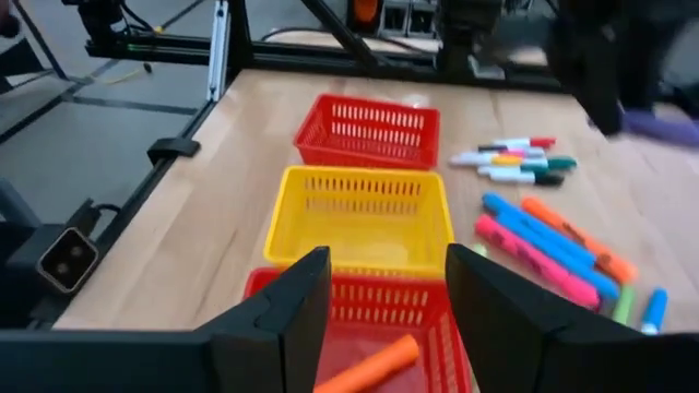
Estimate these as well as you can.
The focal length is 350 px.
Which one is deeper in the image, the red tray at 384,307 or the yellow tray at 369,212? Answer: the yellow tray
I'd like the distance from the camera to the orange marker at 613,265. Answer: 32.9 cm
Quick check: the yellow tray at 369,212 wider than 30 cm? Return a boolean. Answer: false
Need depth of the pale green marker at 627,301 from the camera. Answer: 30.2 cm
